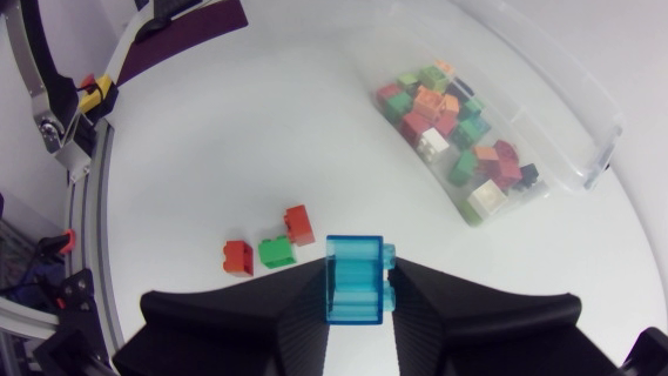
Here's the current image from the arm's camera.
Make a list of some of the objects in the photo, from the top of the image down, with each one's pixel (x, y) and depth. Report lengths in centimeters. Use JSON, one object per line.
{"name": "green toy brick", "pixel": [433, 78], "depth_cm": 22.5}
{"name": "green toy brick", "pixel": [407, 82], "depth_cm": 26.8}
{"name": "red toy brick", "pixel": [391, 89], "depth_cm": 30.8}
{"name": "orange toy brick", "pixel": [427, 103], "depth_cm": 25.8}
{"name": "green toy brick", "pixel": [399, 105], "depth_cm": 31.1}
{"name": "green toy brick", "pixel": [472, 107], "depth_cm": 20.2}
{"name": "red toy brick", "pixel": [446, 123], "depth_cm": 24.9}
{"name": "red toy brick", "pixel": [413, 125], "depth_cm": 30.7}
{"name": "green toy brick", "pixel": [465, 134], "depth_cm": 22.9}
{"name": "white toy brick", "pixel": [431, 145], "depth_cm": 29.5}
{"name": "red toy brick", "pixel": [506, 152], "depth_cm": 19.0}
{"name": "green toy brick", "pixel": [466, 165], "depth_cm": 25.1}
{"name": "white toy brick", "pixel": [487, 197], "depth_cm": 24.3}
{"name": "orange toy brick", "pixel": [299, 229], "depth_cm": 24.7}
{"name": "green toy brick", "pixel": [277, 253], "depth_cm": 23.5}
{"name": "orange toy brick", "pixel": [238, 261], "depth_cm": 22.7}

